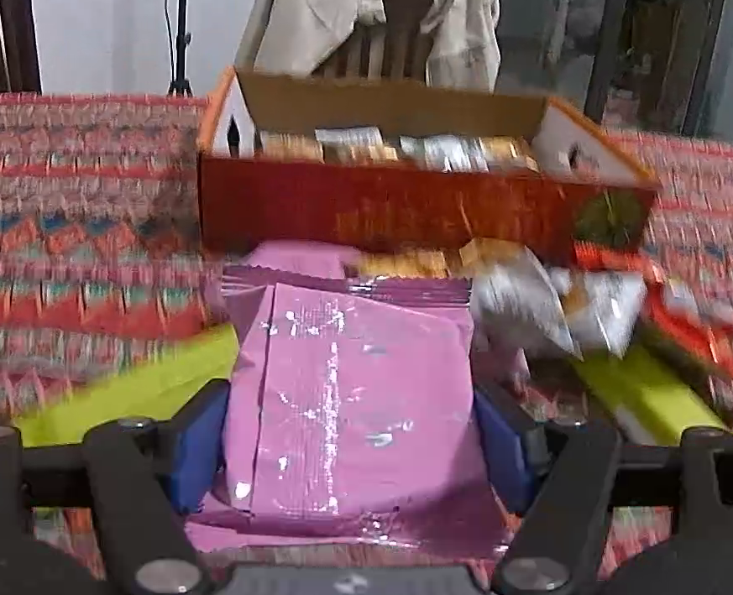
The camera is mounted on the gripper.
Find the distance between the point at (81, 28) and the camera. Approximately 56.7 inches
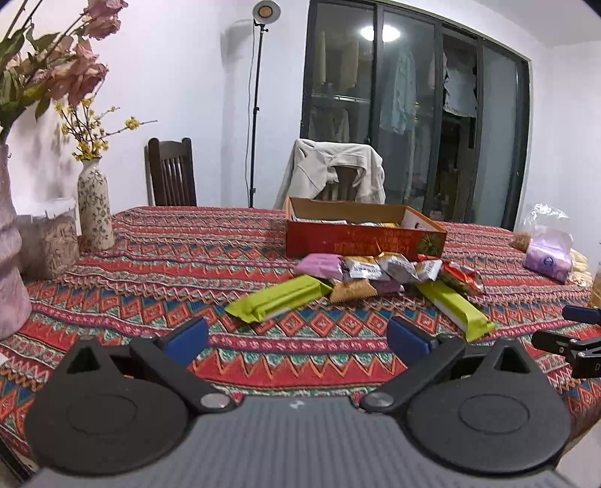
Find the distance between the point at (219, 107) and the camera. Approximately 67.0 inches
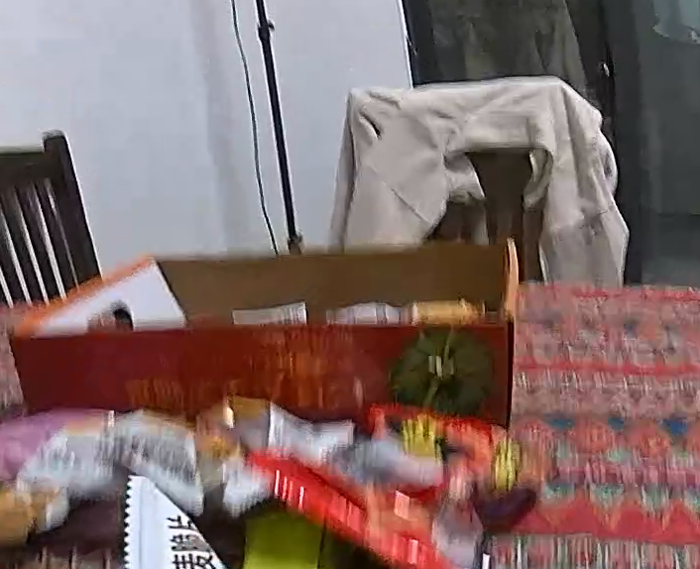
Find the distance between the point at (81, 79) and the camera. Approximately 56.9 inches
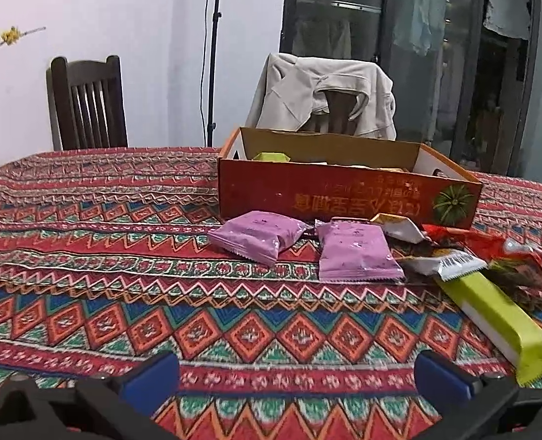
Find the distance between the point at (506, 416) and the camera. Approximately 2.6 inches
